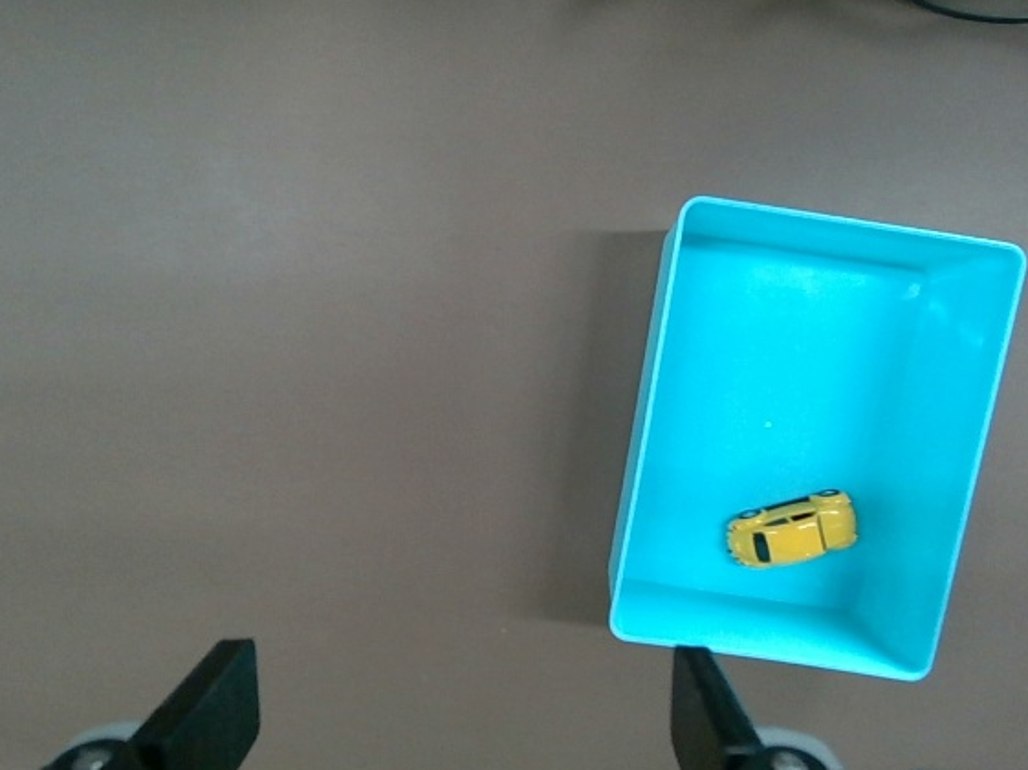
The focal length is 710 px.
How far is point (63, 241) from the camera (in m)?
0.595
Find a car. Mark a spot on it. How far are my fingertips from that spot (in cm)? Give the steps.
Where the fingertips would meet: at (470, 660), depth ≈ 16.4 cm
Car: at (788, 530), depth ≈ 56.8 cm
Ahead = object depth - fingertip depth = 56.8 - 16.4 = 40.4 cm
Right of the fingertips ≈ 22.9 cm
Down from the fingertips ≈ 4.3 cm
Straight-line distance = sqrt(ahead^2 + right^2 + down^2) = sqrt(40.4^2 + 22.9^2 + 4.3^2) = 46.6 cm
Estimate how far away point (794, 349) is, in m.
0.590
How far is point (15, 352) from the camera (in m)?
0.607
